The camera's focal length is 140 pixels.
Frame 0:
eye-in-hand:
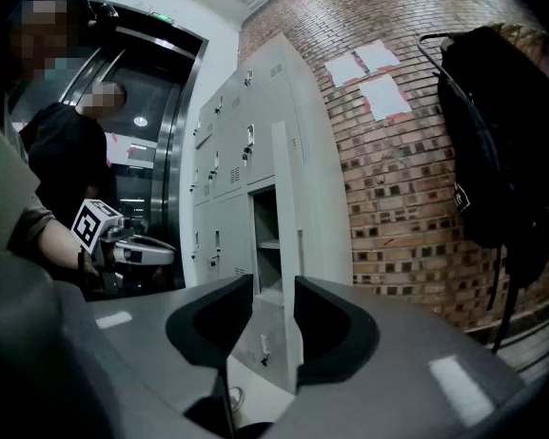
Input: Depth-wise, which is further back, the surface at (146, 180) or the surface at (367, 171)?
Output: the surface at (146, 180)
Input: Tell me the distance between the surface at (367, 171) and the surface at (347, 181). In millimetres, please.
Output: 114 mm
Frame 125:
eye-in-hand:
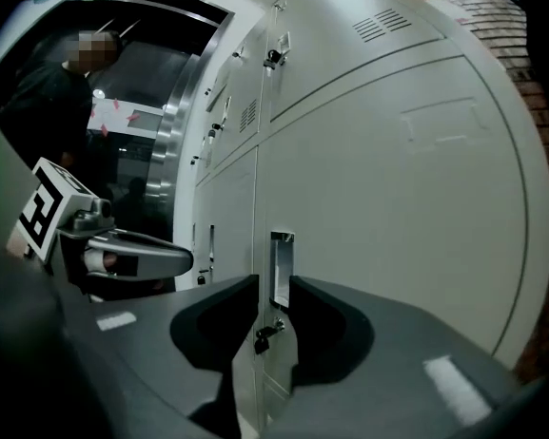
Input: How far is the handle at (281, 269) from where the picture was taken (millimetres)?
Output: 179 mm
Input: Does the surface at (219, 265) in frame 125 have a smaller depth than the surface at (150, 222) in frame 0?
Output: yes
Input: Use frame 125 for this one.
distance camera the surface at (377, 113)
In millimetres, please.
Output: 91 mm
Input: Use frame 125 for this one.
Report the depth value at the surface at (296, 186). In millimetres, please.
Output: 165 mm
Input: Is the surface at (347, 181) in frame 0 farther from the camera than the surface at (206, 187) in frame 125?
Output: yes
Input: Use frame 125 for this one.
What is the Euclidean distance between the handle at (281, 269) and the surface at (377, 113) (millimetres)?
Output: 197 mm
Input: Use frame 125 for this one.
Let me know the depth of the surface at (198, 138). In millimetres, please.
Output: 678 mm
